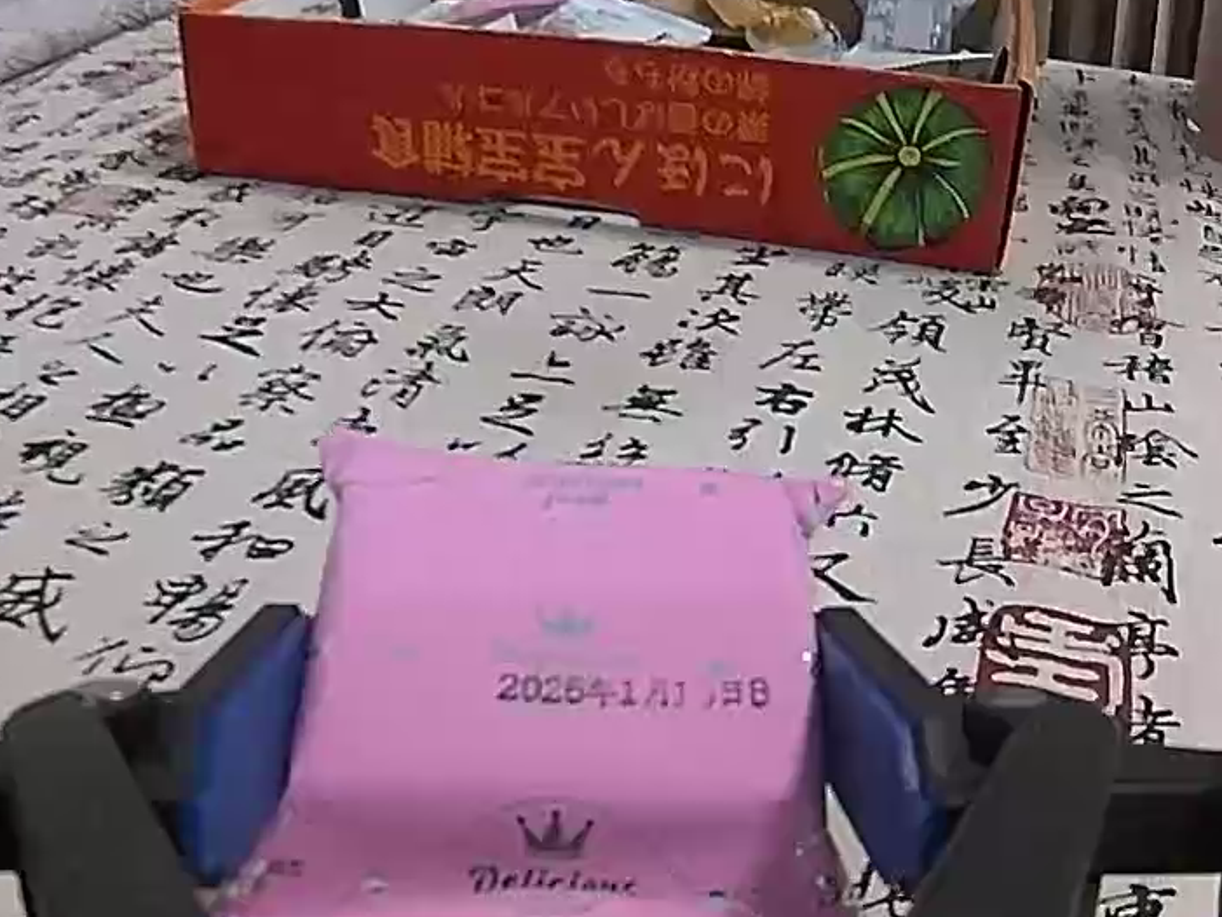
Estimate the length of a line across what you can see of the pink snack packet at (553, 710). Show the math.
Actual size ≈ 4.9 cm
Edge pixels: (300, 709), (814, 713)
Apparent size = √((814 - 300)² + (713 - 709)²) = 514 px
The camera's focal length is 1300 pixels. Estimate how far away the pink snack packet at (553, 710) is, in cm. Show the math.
Depth = focal length · actual size / apparent size = 1300 · 4.9 / 514 = 12.4 cm
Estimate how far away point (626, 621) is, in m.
0.13
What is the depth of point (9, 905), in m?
0.20
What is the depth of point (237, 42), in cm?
47.4
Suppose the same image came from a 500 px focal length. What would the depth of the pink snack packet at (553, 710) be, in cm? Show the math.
Depth = focal length · actual size / apparent size = 500 · 4.9 / 514 = 4.8 cm
